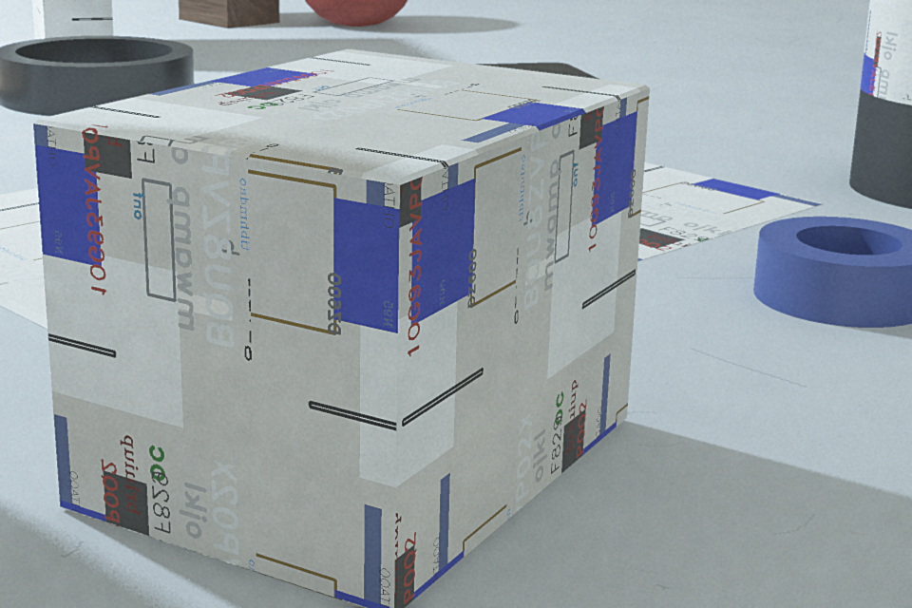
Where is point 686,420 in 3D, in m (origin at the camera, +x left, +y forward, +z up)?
(-0.057, 0.359, -0.029)

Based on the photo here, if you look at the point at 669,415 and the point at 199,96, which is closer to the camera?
the point at 199,96

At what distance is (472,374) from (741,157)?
388 millimetres

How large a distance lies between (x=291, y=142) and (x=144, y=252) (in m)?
0.036

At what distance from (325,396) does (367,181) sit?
0.042 metres

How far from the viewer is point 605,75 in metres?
0.825

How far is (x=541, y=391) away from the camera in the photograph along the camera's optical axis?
30.8cm

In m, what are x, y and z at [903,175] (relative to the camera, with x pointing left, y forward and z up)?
(-0.173, 0.558, 0.050)

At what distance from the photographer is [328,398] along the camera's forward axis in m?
0.261

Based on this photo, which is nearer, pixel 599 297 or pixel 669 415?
pixel 599 297

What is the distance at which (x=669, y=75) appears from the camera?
0.830 meters

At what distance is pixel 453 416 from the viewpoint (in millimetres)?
273

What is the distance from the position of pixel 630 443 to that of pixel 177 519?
0.371ft

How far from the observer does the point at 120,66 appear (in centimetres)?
67.7

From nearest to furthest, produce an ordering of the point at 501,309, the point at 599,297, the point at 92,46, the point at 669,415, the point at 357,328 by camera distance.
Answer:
the point at 357,328 → the point at 501,309 → the point at 599,297 → the point at 669,415 → the point at 92,46

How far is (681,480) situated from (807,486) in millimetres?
28

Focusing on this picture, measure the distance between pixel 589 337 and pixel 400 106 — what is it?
6.9cm

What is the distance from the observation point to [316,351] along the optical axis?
0.259 m

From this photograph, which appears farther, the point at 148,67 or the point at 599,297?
the point at 148,67

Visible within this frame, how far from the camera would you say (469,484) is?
28.5cm

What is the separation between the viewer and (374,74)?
0.334 metres

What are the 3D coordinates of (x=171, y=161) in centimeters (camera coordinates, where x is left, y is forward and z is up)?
(5.2, 26.4, 2.6)

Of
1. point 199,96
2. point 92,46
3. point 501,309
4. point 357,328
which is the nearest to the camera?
point 357,328
